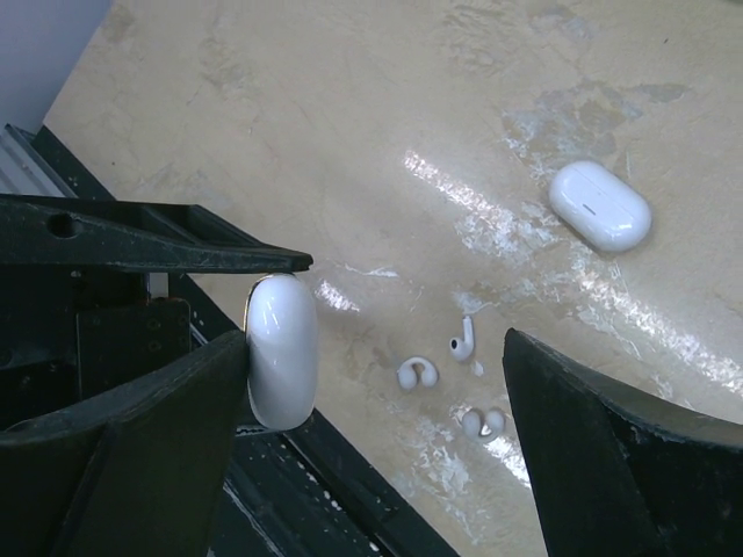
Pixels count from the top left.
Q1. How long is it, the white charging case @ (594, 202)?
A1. About 6.7 centimeters.

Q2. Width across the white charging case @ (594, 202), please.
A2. Probably around 3.8 centimeters.

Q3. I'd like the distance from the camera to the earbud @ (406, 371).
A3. It's about 32.8 centimeters away.

